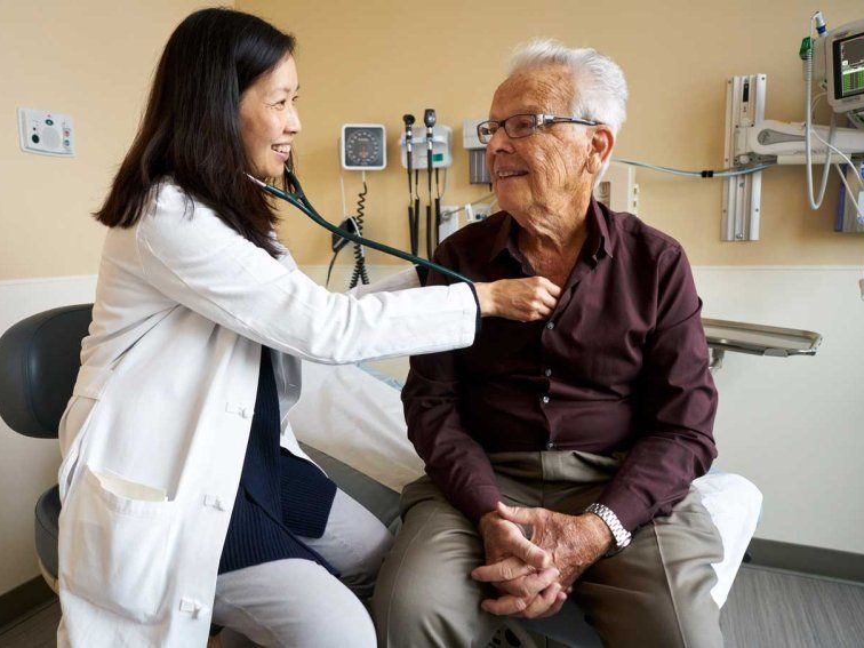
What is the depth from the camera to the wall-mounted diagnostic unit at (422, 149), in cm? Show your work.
Edges: (400, 146), (451, 146)
Real span across the line of sight: about 18.2 cm
Apparent span = 451 - 400 = 51 px
Focal length: about 630 px
Depth = focal length * real span / apparent span = 630 * 18.2 / 51 = 224.8 cm
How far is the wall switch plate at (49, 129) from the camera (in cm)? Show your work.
Edges: (18, 132), (73, 132)
Real span across the line of sight: about 15.9 cm
Apparent span = 73 - 18 = 55 px
Depth = focal length * real span / apparent span = 630 * 15.9 / 55 = 182.1 cm
